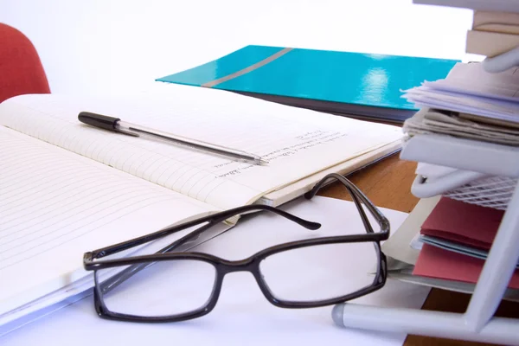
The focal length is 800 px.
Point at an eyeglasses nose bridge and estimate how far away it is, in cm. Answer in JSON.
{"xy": [238, 265], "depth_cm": 37.1}
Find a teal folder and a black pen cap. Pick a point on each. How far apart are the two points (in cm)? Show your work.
Teal folder: at (320, 80), depth ≈ 71.7 cm
Black pen cap: at (99, 120), depth ≈ 55.3 cm
Gap in the image plane ≈ 17.2 cm
Depth gap = 71.7 - 55.3 = 16.4 cm
Total distance = sqrt(gap in the image plane^2 + depth gap^2) = sqrt(17.2^2 + 16.4^2) = 23.8 cm
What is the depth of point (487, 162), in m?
0.34
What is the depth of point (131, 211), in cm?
42.3
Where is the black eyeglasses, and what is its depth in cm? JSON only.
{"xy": [270, 267], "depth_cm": 40.5}
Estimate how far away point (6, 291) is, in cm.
35.8
